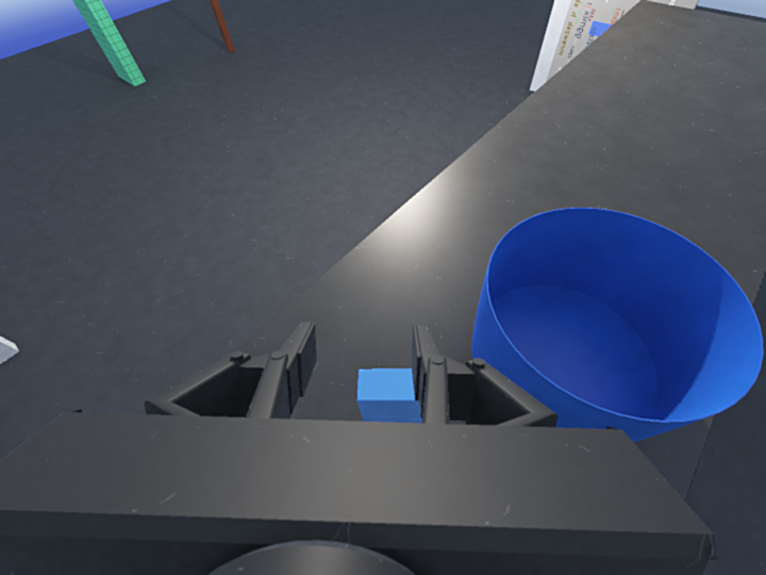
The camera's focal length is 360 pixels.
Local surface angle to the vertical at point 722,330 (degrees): 2
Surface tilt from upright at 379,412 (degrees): 0
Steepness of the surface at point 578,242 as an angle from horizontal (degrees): 88
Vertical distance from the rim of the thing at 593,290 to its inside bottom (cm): 15
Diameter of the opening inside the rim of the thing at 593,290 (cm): 25
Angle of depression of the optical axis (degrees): 55
